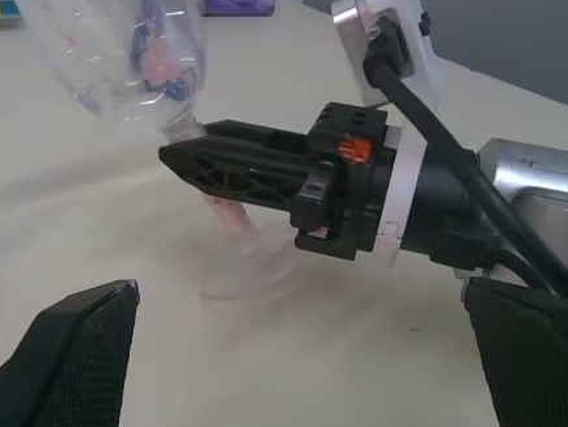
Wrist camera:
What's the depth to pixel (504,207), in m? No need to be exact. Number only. 0.17
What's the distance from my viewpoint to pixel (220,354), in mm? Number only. 239
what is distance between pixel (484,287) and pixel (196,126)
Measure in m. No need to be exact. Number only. 0.16
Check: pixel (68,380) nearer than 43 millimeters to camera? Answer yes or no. No
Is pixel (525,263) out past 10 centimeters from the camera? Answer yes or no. Yes
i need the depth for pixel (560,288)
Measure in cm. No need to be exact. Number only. 17
